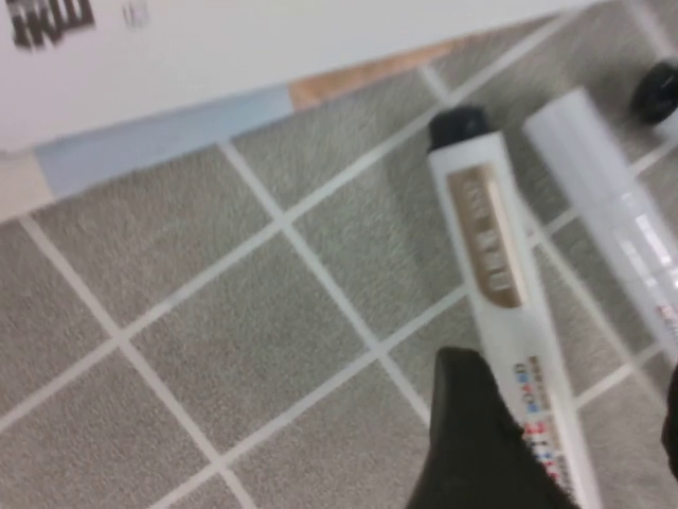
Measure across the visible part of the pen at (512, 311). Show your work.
True size ~ 1.6 cm
Endpoints: (476, 323), (546, 302)
Apparent size = sqrt((546 - 476)**2 + (323 - 302)**2) = 73 px
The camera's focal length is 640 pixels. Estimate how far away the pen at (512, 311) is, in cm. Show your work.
Depth = focal length * true size / apparent size = 640 * 1.6 / 73 = 14.0 cm
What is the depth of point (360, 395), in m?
0.155
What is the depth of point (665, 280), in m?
0.145
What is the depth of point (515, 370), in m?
0.143
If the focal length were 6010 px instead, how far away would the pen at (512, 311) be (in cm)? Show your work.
Depth = focal length * true size / apparent size = 6010 * 1.6 / 73 = 131.7 cm
